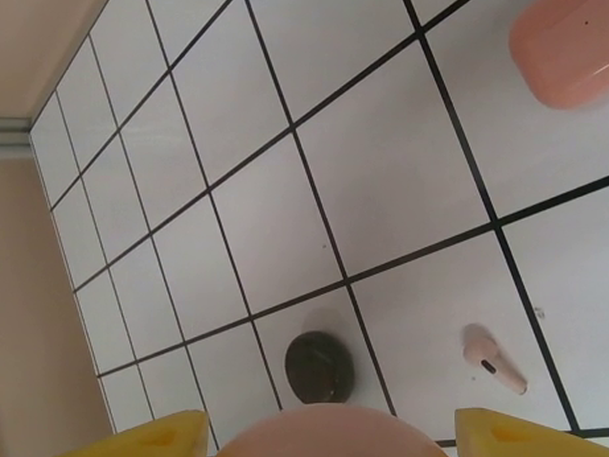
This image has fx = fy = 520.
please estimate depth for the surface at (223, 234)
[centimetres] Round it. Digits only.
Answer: 39
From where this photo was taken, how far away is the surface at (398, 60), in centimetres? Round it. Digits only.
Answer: 26
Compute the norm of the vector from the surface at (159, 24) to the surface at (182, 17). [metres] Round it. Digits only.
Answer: 0.03
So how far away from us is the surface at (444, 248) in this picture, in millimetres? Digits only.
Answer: 260
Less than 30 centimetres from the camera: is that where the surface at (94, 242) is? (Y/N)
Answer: N.
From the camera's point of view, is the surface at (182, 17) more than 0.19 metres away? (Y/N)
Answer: Y.
